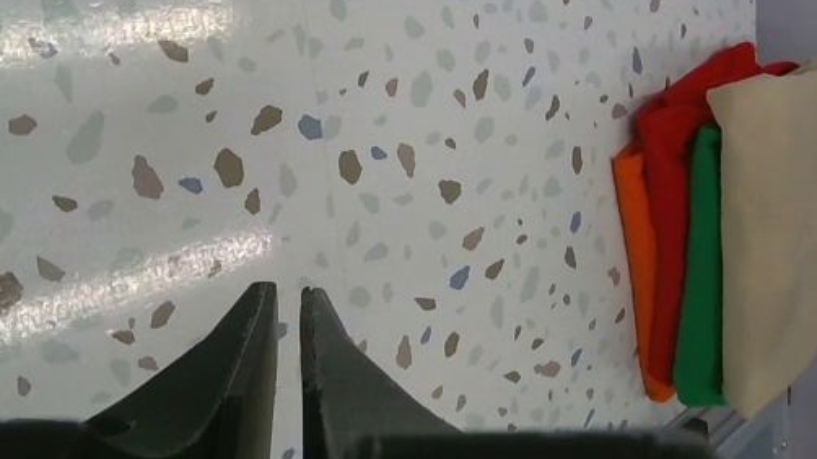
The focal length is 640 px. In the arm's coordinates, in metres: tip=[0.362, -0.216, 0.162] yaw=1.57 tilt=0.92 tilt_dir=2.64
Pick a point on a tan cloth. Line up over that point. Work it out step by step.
Tan cloth: pixel (777, 119)
Going straight down, the gripper lands at: (113, 226)
Offset right in the picture ≈ 0.417 m
Offset up in the picture ≈ 0.054 m
Picture right, in the arm's axes = (cos(yaw), sin(yaw)) = (cos(1.57), sin(1.57)) = (0.001, 1.000)
Picture up, in the arm's axes = (-sin(yaw), cos(yaw)) = (-1.000, 0.001)
Move = offset right × picture right + offset up × picture up = 0.417 × (0.001, 1.000) + 0.054 × (-1.000, 0.001) = (-0.054, 0.417) m
Target = tip + move = (0.362, -0.216) + (-0.054, 0.417) = (0.308, 0.201) m
Length of the move = √((-0.054)² + 0.417²) = 0.420 m
Lined up to begin with (within 0.02 m)? 0.420 ≥ 0.02, so no
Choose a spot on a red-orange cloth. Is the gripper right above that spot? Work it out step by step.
Red-orange cloth: pixel (668, 121)
Going straight down, the gripper lands at: (113, 226)
Offset right in the picture ≈ 0.389 m
Offset up in the picture ≈ 0.054 m
Picture right, in the arm's axes = (cos(yaw), sin(yaw)) = (cos(1.57), sin(1.57)) = (0.001, 1.000)
Picture up, in the arm's axes = (-sin(yaw), cos(yaw)) = (-1.000, 0.001)
Move = offset right × picture right + offset up × picture up = 0.389 × (0.001, 1.000) + 0.054 × (-1.000, 0.001) = (-0.054, 0.389) m
Target = tip + move = (0.362, -0.216) + (-0.054, 0.389) = (0.308, 0.173) m
Length of the move = √((-0.054)² + 0.389²) = 0.393 m
Lined up (within 0.02 m)? 0.393 ≥ 0.02, so no
